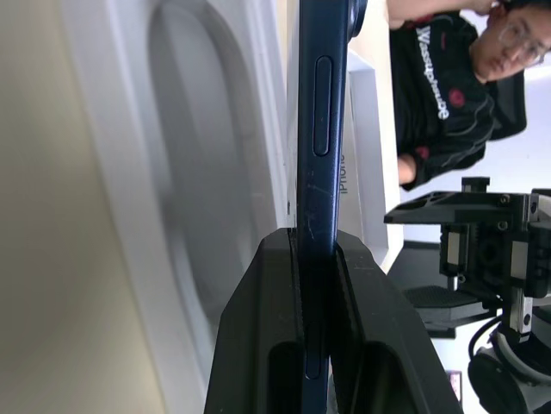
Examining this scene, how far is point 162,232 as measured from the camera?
0.12m

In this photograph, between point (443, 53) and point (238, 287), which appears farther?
point (443, 53)

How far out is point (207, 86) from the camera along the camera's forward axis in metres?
0.14

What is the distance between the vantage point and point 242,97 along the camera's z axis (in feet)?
0.53

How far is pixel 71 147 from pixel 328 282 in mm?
79

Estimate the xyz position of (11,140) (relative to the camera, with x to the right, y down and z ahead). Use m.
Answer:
(-0.065, -0.017, 0.082)

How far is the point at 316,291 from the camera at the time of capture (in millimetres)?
78

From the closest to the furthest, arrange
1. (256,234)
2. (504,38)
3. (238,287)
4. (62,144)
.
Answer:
(238,287)
(62,144)
(256,234)
(504,38)

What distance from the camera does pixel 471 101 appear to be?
3.010 feet

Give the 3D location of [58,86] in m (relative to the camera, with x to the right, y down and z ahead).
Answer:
(-0.059, -0.034, 0.092)

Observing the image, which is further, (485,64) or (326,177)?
(485,64)

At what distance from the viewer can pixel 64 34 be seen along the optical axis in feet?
0.31

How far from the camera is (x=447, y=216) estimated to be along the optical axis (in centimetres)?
18.4

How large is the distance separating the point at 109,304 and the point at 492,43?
109.6 cm

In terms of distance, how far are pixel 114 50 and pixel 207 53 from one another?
48mm

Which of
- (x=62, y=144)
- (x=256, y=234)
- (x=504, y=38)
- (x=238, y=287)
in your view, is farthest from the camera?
(x=504, y=38)

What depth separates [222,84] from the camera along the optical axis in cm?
15.1

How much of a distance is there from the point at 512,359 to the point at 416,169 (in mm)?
756

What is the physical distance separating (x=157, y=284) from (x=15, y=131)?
6.1cm

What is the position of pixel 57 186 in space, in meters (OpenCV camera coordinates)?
(-0.059, -0.006, 0.091)

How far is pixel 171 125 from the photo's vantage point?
0.408 feet

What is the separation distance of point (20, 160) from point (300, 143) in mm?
70

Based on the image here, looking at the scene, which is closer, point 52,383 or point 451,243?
point 52,383
